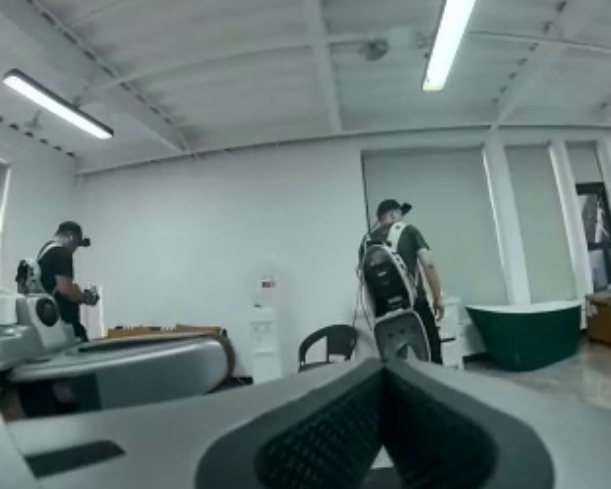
(1) Give me the range from the camera to the spot at [494, 44]. Round it. Tell me briefly.
Solution: Close to 1.8 m.
(2) Which object, the spot at [369, 16] or the spot at [521, 202], has more distance to the camera? Answer in a sentence.
Solution: I think the spot at [521, 202].
(3) How far off is the spot at [173, 118] from whoever took this picture? Round it. Tell me briefly.
Solution: About 3.2 m.
(4) How far back from the lens is the spot at [519, 30]? Round it. Tell me briefly.
Solution: 1.6 m or so.
(5) What depth would a depth sensor at the camera report for the spot at [353, 225]? Round it. Tell me briefly.
Solution: Roughly 3.3 m from the viewpoint.
